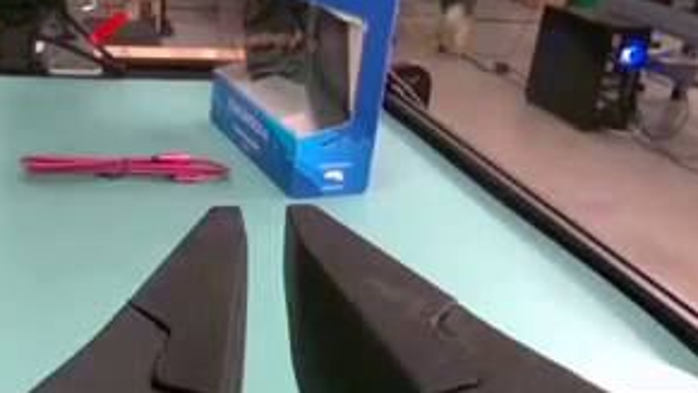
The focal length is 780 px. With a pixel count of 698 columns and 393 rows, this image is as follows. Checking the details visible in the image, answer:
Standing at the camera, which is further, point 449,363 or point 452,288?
point 452,288

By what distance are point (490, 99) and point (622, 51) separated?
0.568 metres

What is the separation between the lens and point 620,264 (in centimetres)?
52.1

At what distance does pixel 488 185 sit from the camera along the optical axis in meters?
0.633

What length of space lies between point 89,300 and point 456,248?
0.796 feet

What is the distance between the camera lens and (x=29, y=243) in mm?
447

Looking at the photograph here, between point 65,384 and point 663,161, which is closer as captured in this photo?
point 65,384

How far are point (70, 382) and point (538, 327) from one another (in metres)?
0.424

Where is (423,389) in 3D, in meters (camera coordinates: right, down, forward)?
(0.005, 0.015, 0.065)

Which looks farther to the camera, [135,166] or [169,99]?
[169,99]

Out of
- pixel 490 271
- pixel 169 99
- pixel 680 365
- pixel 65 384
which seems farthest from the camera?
pixel 169 99

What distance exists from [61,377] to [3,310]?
36.2cm

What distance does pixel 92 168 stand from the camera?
21.11 inches

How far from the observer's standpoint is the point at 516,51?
169.34 inches

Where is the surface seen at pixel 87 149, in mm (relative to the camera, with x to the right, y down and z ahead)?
(-199, -35, 573)

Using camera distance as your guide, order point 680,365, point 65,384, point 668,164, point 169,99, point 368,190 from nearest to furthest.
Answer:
point 65,384 < point 680,365 < point 368,190 < point 169,99 < point 668,164

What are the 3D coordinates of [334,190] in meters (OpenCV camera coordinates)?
(-0.012, -0.005, 0.576)

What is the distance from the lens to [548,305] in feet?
1.598

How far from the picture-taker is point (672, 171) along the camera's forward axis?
3.082m

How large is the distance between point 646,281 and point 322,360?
0.453 metres

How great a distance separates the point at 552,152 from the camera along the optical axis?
3.100 meters

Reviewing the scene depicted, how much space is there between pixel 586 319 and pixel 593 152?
277.8 centimetres

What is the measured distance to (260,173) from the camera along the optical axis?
1.941ft
